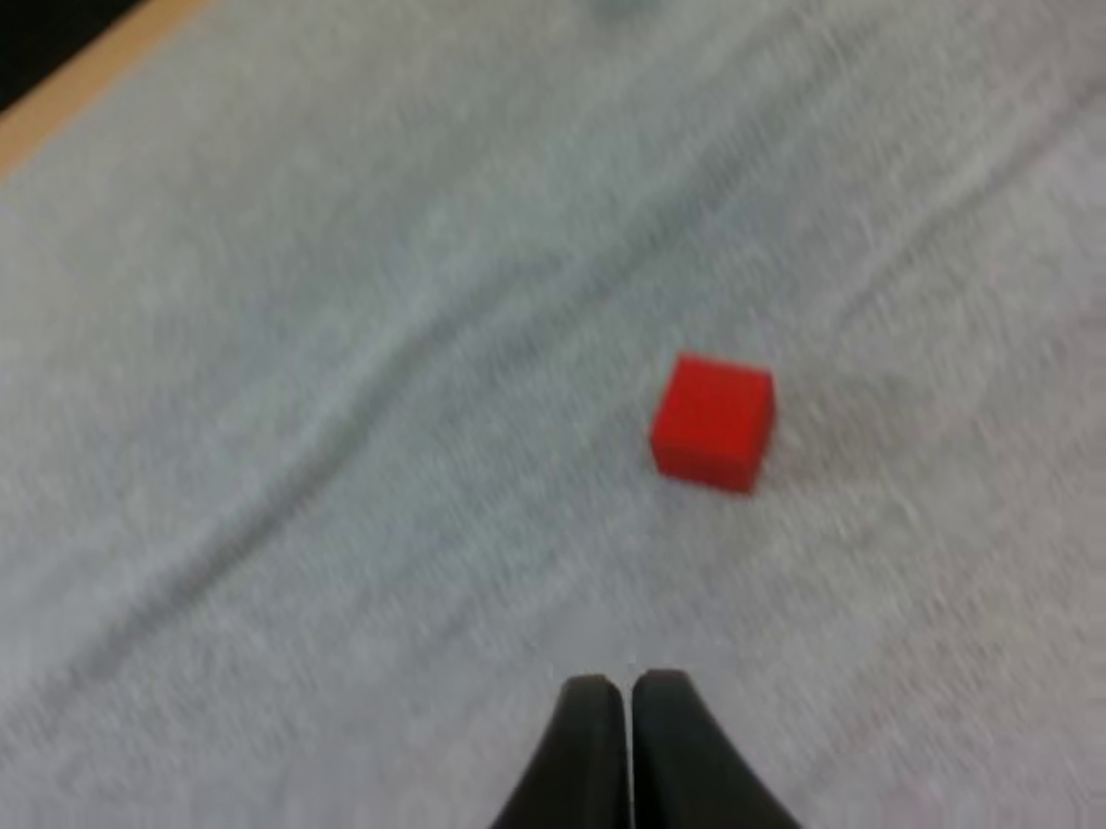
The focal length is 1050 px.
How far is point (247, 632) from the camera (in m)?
0.44
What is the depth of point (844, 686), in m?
0.39
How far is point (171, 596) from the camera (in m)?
0.46
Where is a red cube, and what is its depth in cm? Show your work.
Location: (712, 422)
Edge pixels: (697, 482), (728, 362)
Span in the image = √((728 - 697)² + (482 - 362)²) = 124 px
Real span ≈ 5.1 cm
Distance from the camera = focal length · real span / span in the image = 1050 · 5.1 / 124 = 43.2 cm
